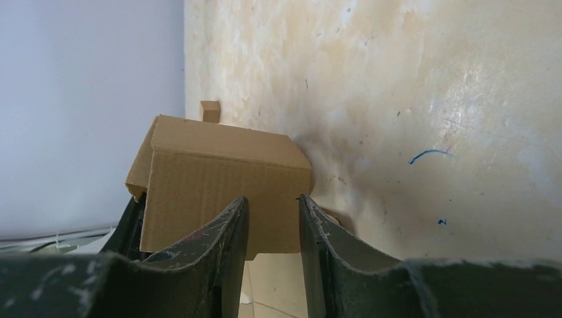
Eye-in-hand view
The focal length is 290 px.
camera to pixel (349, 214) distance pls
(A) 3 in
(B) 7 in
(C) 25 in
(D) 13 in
(B)
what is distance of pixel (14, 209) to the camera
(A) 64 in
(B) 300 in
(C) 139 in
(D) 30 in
(D)
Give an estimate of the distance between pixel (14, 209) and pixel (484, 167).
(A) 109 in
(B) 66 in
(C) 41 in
(C)
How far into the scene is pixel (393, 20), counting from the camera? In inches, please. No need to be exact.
5 in.
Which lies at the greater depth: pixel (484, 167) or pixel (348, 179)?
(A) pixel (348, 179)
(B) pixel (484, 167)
(A)
